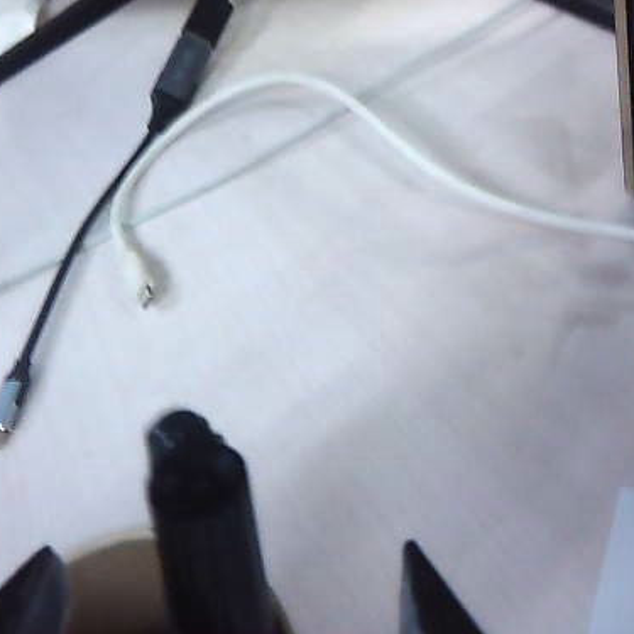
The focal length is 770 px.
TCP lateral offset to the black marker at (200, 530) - left 0.7cm
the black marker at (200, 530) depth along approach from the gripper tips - 1.0cm
